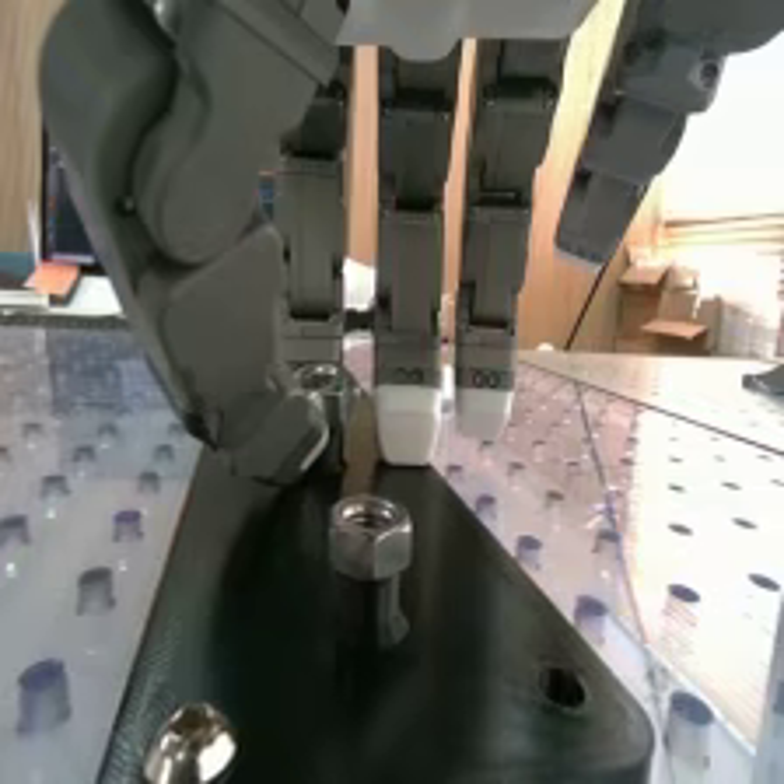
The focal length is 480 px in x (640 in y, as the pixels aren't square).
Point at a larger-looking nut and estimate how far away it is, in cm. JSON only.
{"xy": [372, 537], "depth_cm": 7.1}
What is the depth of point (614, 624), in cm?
9.7
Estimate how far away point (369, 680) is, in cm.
6.8
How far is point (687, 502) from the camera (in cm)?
15.8
